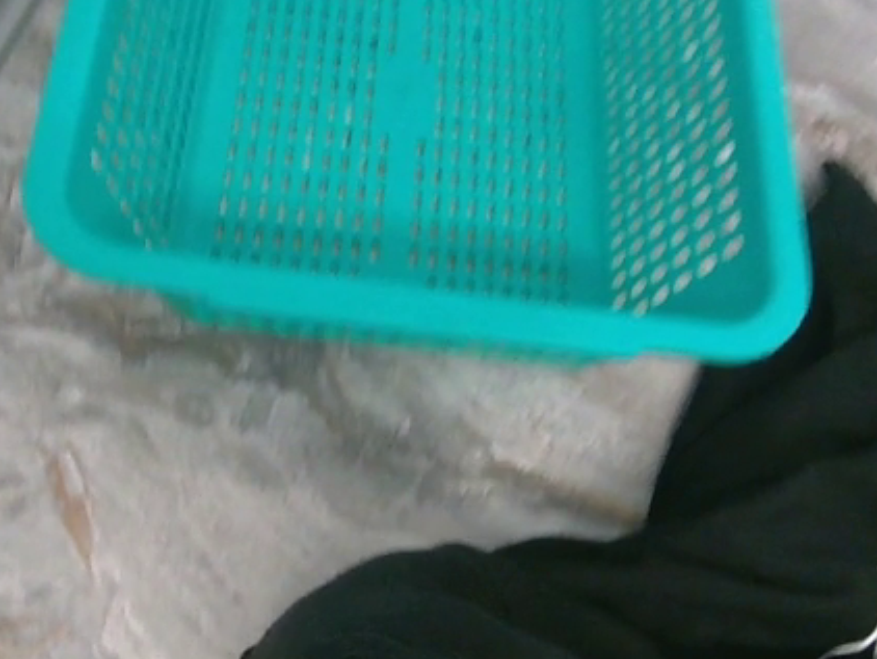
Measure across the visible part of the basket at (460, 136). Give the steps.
True size ≈ 26.4 cm
Edges: (36, 142), (788, 142)
Apparent size = 788 - 36 = 752 px
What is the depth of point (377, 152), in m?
0.40
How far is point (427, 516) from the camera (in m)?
0.34
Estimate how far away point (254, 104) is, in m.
0.40
